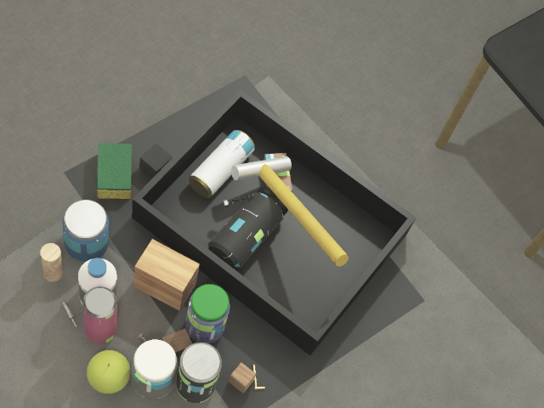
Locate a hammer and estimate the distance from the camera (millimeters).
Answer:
(290, 201), 1841 millimeters

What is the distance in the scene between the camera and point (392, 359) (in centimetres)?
185.9

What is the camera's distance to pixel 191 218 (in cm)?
192.5

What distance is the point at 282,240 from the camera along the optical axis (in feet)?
6.329

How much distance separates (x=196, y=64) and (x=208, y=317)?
1.354 meters

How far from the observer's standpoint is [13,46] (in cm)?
289.8

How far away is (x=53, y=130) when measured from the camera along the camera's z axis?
2800 millimetres

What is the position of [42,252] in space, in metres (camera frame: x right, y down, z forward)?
(-0.377, 0.079, 1.768)

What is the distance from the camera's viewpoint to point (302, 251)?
6.316 feet

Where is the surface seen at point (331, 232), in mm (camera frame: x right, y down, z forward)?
(107, 52, 1949)

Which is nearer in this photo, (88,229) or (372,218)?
(88,229)

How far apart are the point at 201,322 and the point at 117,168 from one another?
1.133 feet

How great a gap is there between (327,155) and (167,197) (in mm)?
298

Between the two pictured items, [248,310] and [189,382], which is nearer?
[189,382]

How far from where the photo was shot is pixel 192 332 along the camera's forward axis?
1797 millimetres

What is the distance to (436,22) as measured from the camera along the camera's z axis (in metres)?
3.123

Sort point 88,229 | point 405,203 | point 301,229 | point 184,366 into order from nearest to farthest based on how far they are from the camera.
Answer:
point 184,366 < point 88,229 < point 301,229 < point 405,203

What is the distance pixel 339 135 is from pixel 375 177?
0.153m
